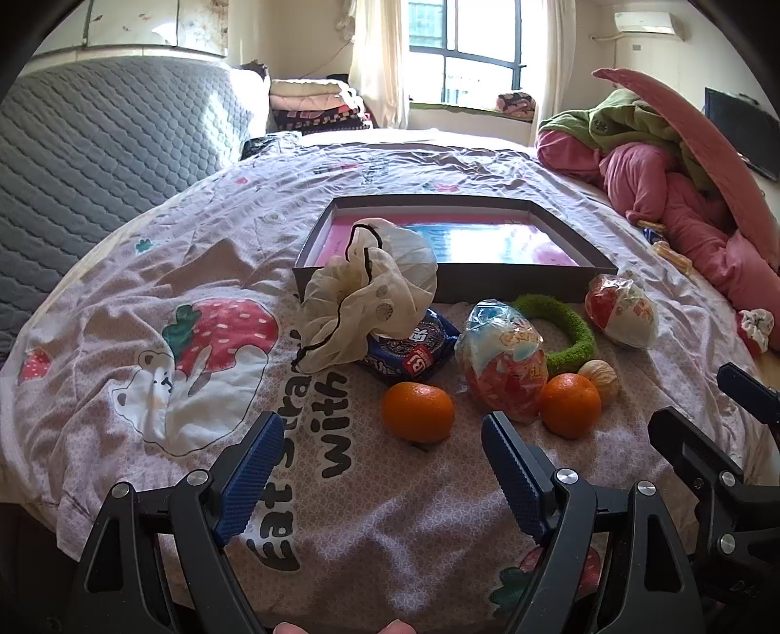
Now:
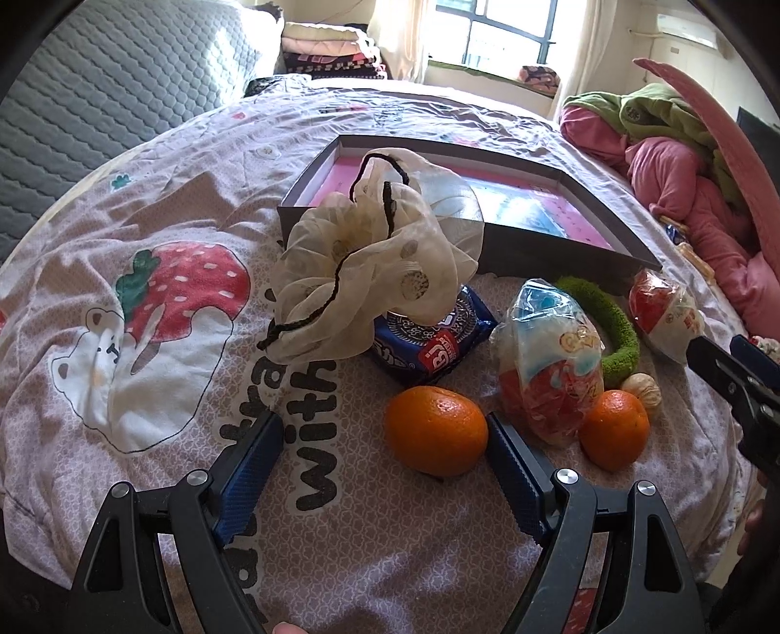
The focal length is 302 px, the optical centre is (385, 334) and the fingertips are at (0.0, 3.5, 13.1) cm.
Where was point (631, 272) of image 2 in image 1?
[588, 280]
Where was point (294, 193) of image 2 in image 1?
[303, 256]
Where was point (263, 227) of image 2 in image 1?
[280, 283]
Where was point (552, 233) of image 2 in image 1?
[519, 260]
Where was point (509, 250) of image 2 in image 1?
[477, 282]
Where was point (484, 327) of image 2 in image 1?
[452, 340]
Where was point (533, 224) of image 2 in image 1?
[502, 256]
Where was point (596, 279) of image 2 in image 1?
[555, 292]
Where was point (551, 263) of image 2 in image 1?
[516, 286]
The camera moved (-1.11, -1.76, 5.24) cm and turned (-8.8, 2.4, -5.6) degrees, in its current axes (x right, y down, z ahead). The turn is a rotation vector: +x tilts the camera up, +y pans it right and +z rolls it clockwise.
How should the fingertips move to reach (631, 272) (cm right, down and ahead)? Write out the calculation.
In image 1: (588, 280)
Lens distortion: too large to triangulate
Estimated depth ~ 17.4 cm
Right of the camera ~ 19.3 cm
Down from the camera ~ -4.9 cm
Offset = (right, down, depth) - fingertips = (19.3, -4.9, 17.4) - (0.0, 3.5, 13.1) = (19.3, -8.4, 4.3) cm
Would the fingertips close on that exact spot? no
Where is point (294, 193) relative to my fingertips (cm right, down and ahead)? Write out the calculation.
In image 1: (303, 256)
Lens distortion: too large to triangulate
Estimated depth ~ 18.7 cm
Right of the camera ~ -6.3 cm
Down from the camera ~ -9.8 cm
Offset = (right, down, depth) - fingertips = (-6.3, -9.8, 18.7) - (0.0, 3.5, 13.1) = (-6.3, -13.3, 5.6) cm
Would the fingertips close on that exact spot? no
